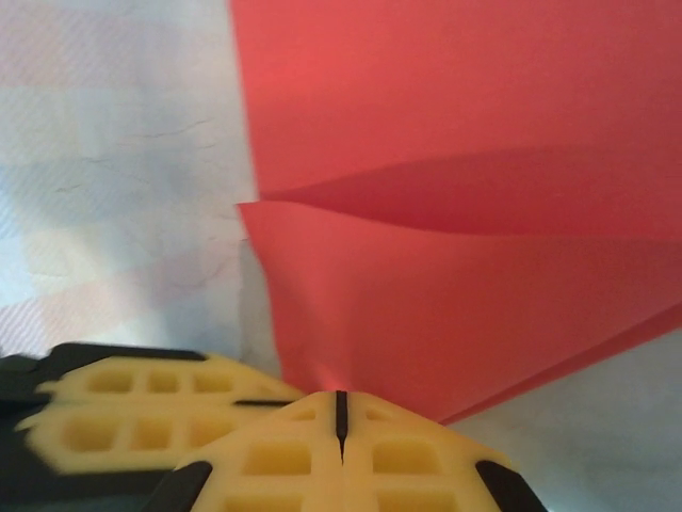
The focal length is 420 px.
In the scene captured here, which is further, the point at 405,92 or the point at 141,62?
the point at 141,62

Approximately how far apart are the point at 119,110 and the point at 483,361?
0.441 feet

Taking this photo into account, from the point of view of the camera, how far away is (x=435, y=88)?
0.070 metres

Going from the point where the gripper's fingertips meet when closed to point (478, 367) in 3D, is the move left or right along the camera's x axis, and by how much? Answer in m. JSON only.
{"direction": "right", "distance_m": 0.024}

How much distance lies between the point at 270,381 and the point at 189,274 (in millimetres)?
50

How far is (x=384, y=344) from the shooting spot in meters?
0.085

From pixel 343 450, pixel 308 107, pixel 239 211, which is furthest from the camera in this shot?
pixel 239 211

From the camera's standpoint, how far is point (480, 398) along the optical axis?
7.7 centimetres

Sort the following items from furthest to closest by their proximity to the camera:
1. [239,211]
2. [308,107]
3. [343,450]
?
[239,211]
[308,107]
[343,450]

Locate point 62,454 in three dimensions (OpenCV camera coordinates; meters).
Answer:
(-0.050, 0.036, 0.076)

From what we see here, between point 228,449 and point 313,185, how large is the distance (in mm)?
55

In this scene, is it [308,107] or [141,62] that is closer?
[308,107]

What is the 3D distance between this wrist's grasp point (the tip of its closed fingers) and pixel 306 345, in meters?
0.018

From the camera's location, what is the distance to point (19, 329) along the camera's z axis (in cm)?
33.9

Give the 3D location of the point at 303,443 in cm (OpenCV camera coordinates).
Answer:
(-0.5, 3.1, 6.9)

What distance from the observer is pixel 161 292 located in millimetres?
156

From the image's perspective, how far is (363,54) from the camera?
0.077 metres

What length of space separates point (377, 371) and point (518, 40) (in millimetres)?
64

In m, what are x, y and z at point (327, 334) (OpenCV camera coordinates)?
(-0.002, 0.017, 0.093)

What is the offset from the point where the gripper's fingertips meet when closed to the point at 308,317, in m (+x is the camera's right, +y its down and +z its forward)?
(-0.008, -0.021, 0.003)

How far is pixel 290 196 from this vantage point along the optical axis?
0.099 meters

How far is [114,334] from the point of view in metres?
0.201

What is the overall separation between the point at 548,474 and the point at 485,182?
0.054 metres

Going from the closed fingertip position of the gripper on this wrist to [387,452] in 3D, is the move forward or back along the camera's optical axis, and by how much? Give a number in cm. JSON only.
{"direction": "back", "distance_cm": 2.3}

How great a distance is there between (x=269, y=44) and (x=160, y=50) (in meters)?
0.044

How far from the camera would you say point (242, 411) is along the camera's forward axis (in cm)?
9.6

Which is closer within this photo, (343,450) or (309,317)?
(343,450)
